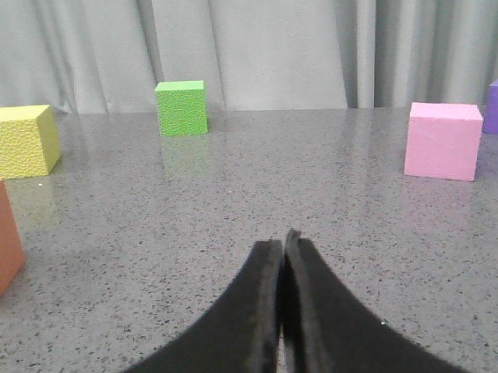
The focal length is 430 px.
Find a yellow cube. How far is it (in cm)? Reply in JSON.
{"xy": [30, 149], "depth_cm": 43.2}
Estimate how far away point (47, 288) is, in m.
0.268
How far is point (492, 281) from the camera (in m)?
0.265
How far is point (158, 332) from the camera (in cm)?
23.1
